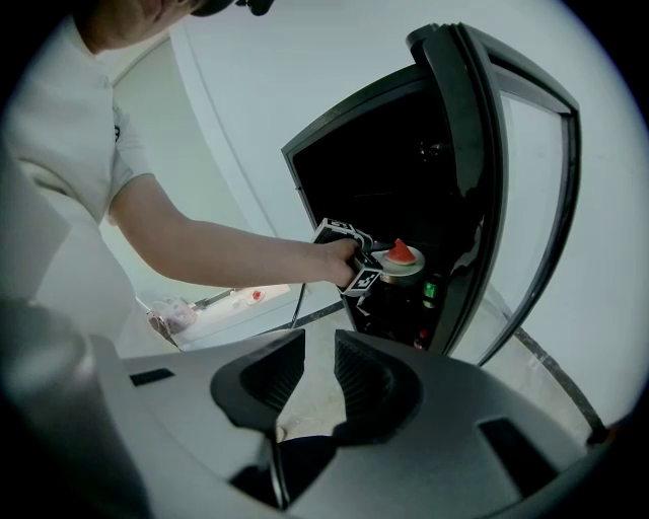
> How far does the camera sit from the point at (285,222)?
0.786 m
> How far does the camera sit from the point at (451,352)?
0.193 m
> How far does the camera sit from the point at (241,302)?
1.043 m
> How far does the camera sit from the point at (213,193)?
0.732 m
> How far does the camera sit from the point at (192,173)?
0.649 m
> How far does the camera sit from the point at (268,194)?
0.703 m
